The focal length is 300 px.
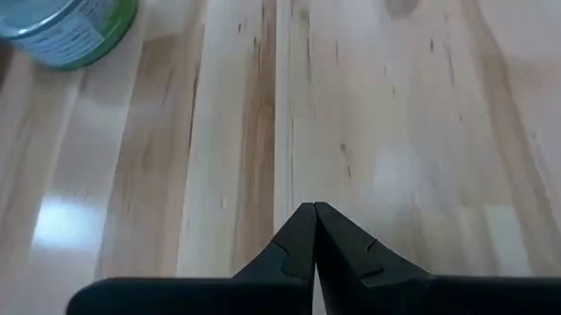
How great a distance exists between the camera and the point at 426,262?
104 millimetres

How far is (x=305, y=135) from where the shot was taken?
13.6 centimetres

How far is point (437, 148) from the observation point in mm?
117

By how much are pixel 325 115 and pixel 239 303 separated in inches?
4.37

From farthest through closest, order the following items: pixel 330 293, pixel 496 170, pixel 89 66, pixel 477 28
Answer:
1. pixel 89 66
2. pixel 477 28
3. pixel 496 170
4. pixel 330 293

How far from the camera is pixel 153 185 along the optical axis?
0.494ft

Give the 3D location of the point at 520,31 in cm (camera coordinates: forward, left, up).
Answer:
(12.5, -10.1, 5.3)

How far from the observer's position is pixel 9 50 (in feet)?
0.77

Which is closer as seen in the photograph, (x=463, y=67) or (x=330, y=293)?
(x=330, y=293)

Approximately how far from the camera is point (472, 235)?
0.10m

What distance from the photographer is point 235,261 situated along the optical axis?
12.4 centimetres

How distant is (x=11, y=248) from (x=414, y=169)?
0.669 feet

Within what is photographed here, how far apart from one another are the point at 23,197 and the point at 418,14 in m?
0.23

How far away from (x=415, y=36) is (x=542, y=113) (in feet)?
0.20

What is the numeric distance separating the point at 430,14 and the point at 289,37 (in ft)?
0.22

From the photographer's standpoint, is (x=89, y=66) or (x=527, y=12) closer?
(x=527, y=12)

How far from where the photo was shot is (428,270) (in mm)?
103

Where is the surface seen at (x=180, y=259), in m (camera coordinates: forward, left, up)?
(0.132, 0.043, -0.044)

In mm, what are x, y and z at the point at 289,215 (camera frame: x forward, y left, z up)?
(125, -4, -24)

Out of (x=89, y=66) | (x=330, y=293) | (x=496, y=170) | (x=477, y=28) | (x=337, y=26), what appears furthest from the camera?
(x=89, y=66)

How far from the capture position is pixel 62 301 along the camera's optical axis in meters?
0.14

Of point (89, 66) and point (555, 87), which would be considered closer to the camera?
point (555, 87)

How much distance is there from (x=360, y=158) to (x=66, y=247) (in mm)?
149
